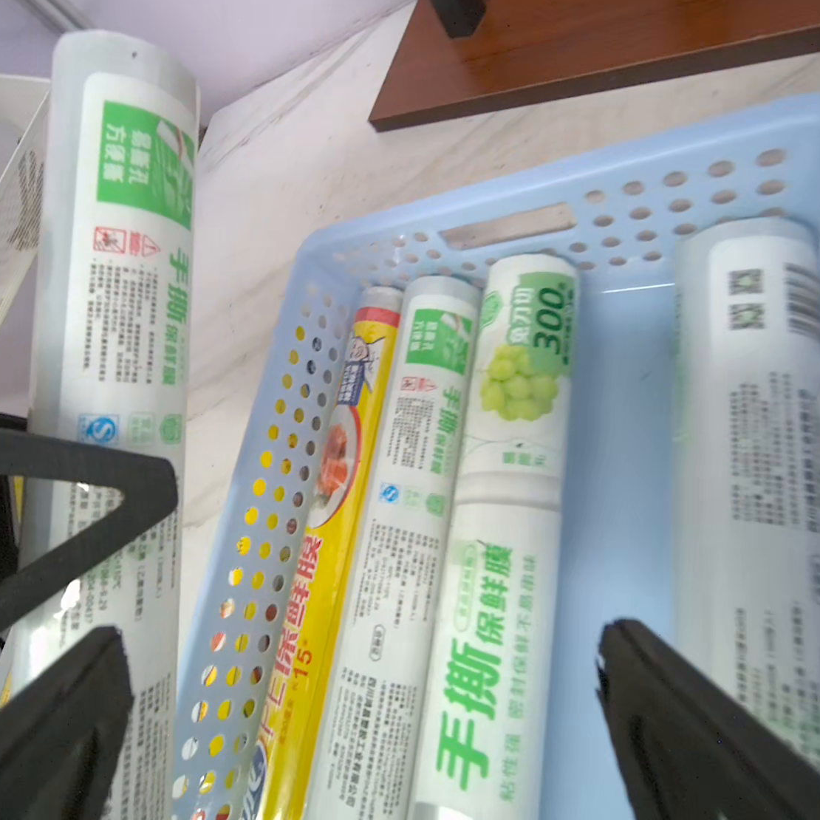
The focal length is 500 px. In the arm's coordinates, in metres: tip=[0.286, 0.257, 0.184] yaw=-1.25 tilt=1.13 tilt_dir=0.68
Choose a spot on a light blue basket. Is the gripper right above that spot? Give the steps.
Light blue basket: pixel (651, 190)
Going straight down, the gripper lands at: (597, 676)
Error right in the picture ~ 0.076 m
Error up in the picture ~ 0.163 m
Picture right, in the arm's axes = (cos(yaw), sin(yaw)) = (cos(-1.25), sin(-1.25)) = (0.315, -0.949)
Picture up, in the arm's axes = (-sin(yaw), cos(yaw)) = (0.949, 0.315)
Move = error right * picture right + error up * picture up = 0.076 * (0.315, -0.949) + 0.163 * (0.949, 0.315) = (0.179, -0.021) m
Target = tip + move = (0.286, 0.257) + (0.179, -0.021) = (0.465, 0.236) m
Length of the move = sqrt(0.179**2 + (-0.021)**2) = 0.180 m
Lined up (within 0.02 m)? 0.180 >= 0.02, so no
